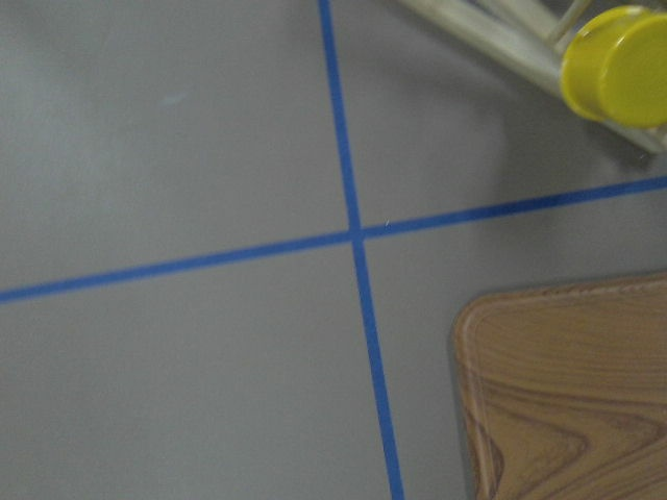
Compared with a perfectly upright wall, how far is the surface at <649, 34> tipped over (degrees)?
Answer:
roughly 62°
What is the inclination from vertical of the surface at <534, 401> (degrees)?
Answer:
roughly 89°
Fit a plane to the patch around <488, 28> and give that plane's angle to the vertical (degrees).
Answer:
roughly 61°
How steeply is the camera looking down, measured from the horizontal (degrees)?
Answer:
roughly 83°
